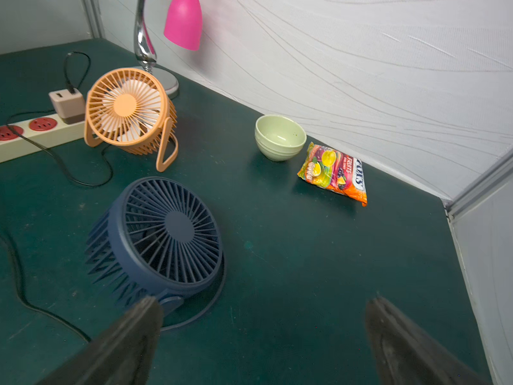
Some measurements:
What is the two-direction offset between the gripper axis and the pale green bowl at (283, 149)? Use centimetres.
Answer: right: 4.6, then down: 4.4
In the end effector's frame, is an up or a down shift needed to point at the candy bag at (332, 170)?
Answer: down
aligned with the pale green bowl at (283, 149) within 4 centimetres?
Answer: No
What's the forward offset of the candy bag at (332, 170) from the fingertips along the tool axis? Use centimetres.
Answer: 37.3
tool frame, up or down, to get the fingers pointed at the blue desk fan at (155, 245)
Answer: down
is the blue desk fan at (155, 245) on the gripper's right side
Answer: No
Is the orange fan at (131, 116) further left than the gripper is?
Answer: Yes
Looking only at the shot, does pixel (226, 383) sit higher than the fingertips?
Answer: No
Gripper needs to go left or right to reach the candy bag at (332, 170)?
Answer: right
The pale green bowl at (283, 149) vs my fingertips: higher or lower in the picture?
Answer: Higher
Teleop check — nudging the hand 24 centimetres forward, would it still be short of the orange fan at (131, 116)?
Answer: Yes
